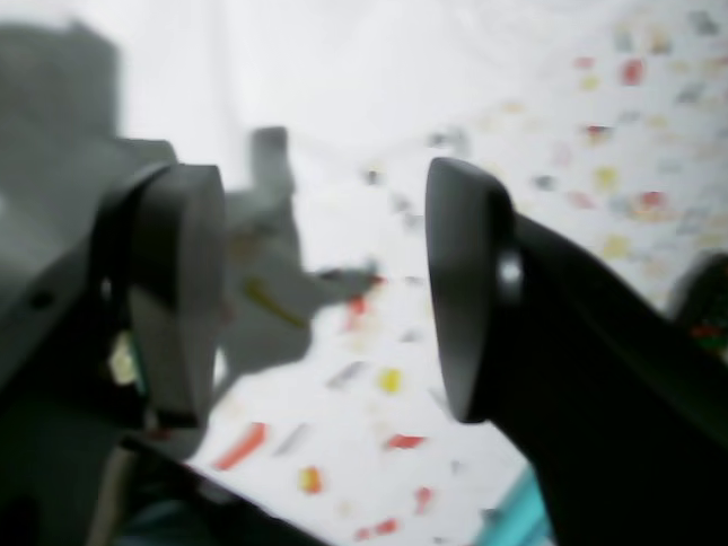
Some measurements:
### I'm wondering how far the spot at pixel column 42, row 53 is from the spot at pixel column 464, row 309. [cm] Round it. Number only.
12

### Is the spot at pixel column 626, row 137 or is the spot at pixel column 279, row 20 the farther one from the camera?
spot at pixel column 626, row 137

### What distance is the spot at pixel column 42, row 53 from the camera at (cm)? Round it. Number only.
14

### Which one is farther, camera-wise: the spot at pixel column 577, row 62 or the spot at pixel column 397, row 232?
spot at pixel column 577, row 62

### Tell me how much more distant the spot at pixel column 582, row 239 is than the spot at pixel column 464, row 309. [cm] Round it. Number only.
18

